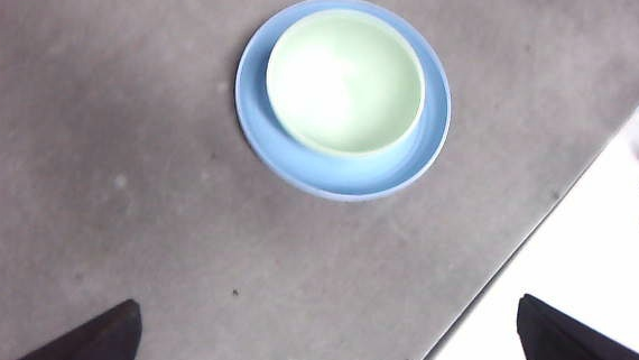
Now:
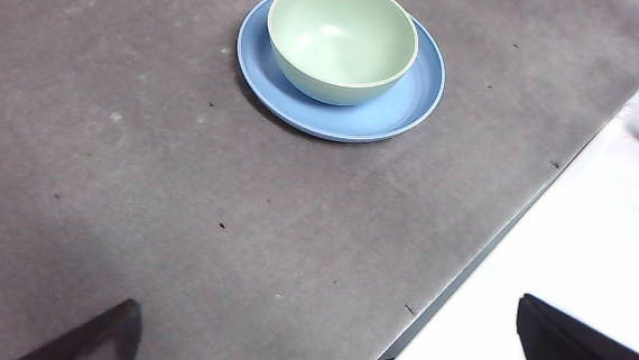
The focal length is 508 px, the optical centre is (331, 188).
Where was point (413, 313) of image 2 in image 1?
out of view
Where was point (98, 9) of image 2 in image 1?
[84, 44]
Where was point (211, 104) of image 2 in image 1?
[213, 156]
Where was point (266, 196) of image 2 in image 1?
[274, 258]
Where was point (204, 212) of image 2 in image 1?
[217, 281]
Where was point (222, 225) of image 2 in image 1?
[235, 292]
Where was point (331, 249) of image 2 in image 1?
[337, 309]
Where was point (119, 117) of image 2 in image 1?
[124, 180]
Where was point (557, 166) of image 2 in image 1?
[556, 196]
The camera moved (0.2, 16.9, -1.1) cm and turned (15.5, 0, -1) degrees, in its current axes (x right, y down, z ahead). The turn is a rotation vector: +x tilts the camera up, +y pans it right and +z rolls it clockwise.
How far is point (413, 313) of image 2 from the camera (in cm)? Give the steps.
Same point in image 1: out of view, so can't triangulate
Estimated depth: about 38.7 cm
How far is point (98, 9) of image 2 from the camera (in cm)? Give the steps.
Same point in image 1: (84, 44)
Lens distortion: small
With the camera's turn undone = (84, 44) rotated by (-15.5, 0, 1) degrees = (95, 181)
Shift in y = 181 - 9 = 172 px
Pixels from centre = 181 - 188 = -7 px
Depth = (focal length * move down - pixels from centre * move ahead) / shift = (508 * 16.9 - (-7) * (-1.1)) / 172 = (8585.2 - 7.7) / 172 = 8577.5 / 172 = 49.9 cm
